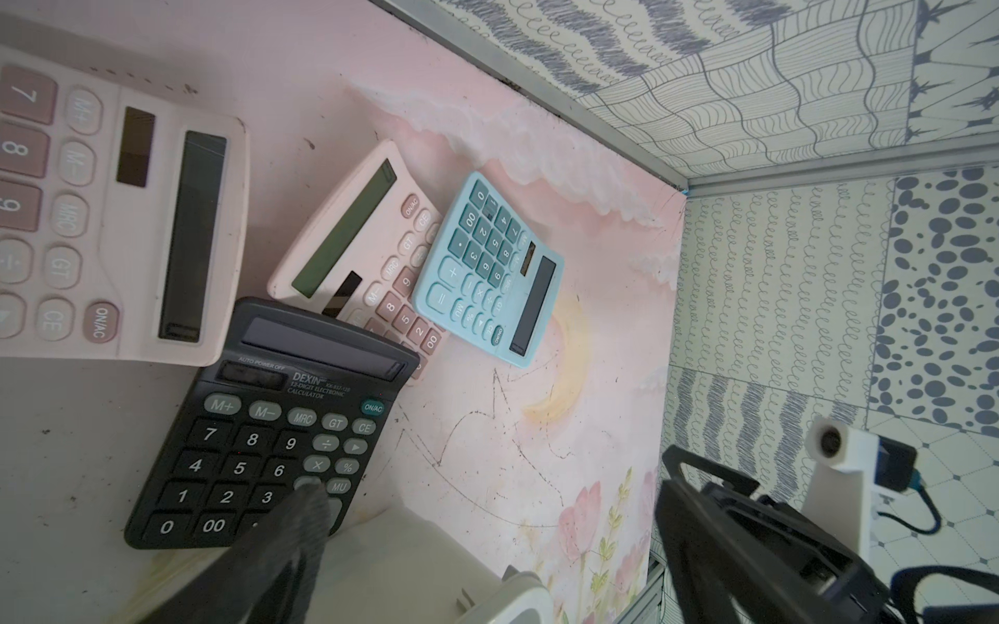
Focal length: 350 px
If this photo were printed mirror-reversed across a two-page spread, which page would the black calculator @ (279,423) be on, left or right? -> right
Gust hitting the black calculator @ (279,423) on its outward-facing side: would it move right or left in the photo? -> right
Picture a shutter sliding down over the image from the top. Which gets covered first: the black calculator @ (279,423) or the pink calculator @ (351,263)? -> the pink calculator
